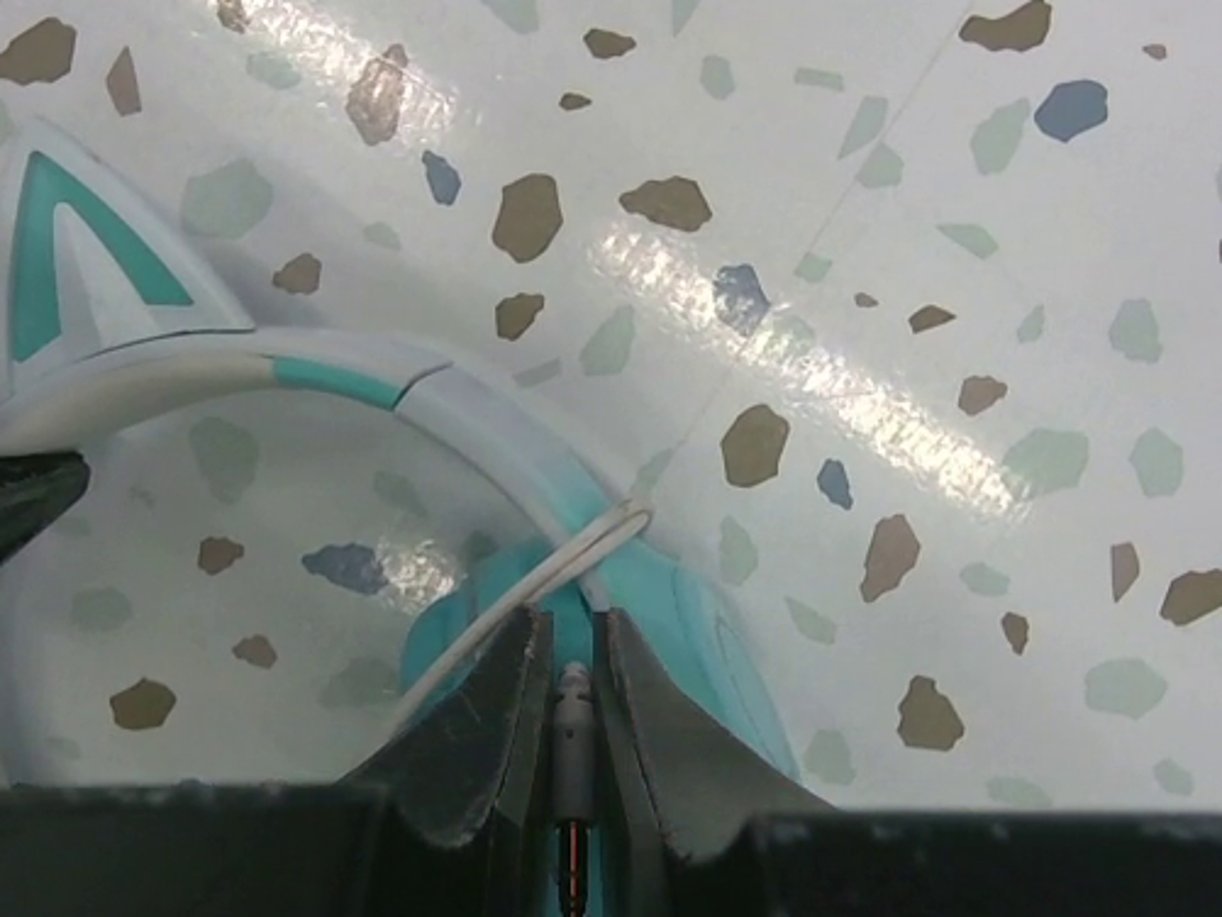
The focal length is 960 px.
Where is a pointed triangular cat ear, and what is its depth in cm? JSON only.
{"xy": [93, 274], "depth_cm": 16.6}
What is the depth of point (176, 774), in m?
0.231
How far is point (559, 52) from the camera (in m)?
0.203
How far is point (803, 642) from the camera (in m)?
0.224
